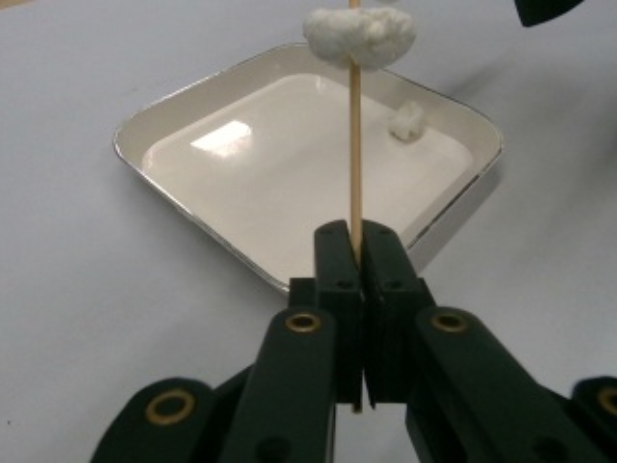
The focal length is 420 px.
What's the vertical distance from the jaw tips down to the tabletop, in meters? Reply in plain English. I'd estimate 0.049 m.
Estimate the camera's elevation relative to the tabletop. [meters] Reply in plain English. It's 0.139 m up.
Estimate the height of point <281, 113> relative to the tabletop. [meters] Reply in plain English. It's 0.000 m up.
